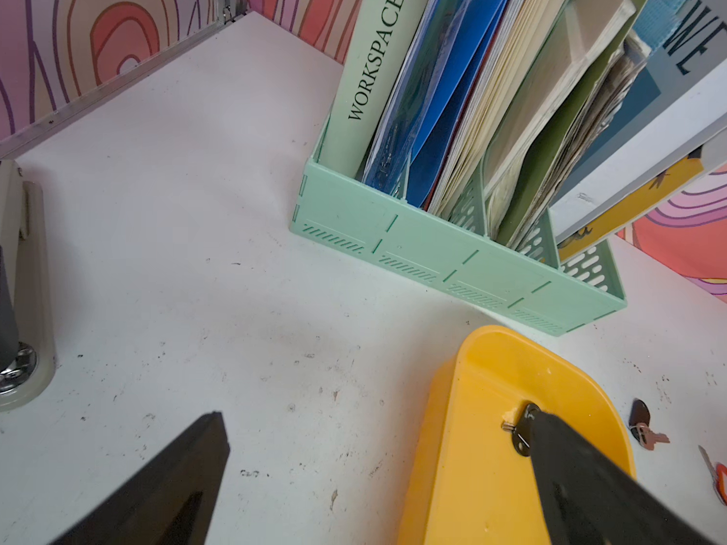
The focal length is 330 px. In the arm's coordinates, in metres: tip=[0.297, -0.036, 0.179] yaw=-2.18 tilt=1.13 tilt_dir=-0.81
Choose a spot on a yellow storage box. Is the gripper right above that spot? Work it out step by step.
Yellow storage box: at (477, 466)
Going straight down, the gripper lands at: (282, 471)
Offset right in the image ≈ 0.158 m
Offset up in the image ≈ 0.006 m
Image right, in the arm's axes = (cos(yaw), sin(yaw)) = (cos(-2.18), sin(-2.18)) = (-0.572, -0.820)
Image up, in the arm's axes = (-sin(yaw), cos(yaw)) = (0.820, -0.572)
Move = offset right × image right + offset up × image up = 0.158 × (-0.572, -0.820) + 0.006 × (0.820, -0.572) = (-0.085, -0.133) m
Target = tip + move = (0.297, -0.036) + (-0.085, -0.133) = (0.212, -0.169) m
Distance to move = √((-0.085)² + (-0.133)²) = 0.158 m
Lined up (within 0.02 m)? 0.158 ≥ 0.02, so no
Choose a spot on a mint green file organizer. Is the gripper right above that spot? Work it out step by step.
Mint green file organizer: at (458, 264)
Going straight down, the gripper lands at: (282, 471)
Offset right in the image ≈ 0.132 m
Offset up in the image ≈ 0.154 m
Image right, in the arm's axes = (cos(yaw), sin(yaw)) = (cos(-2.18), sin(-2.18)) = (-0.572, -0.820)
Image up, in the arm's axes = (-sin(yaw), cos(yaw)) = (0.820, -0.572)
Move = offset right × image right + offset up × image up = 0.132 × (-0.572, -0.820) + 0.154 × (0.820, -0.572) = (0.051, -0.196) m
Target = tip + move = (0.297, -0.036) + (0.051, -0.196) = (0.348, -0.232) m
Distance to move = √(0.051² + (-0.196)²) = 0.203 m
Lined up (within 0.02 m)? 0.203 ≥ 0.02, so no
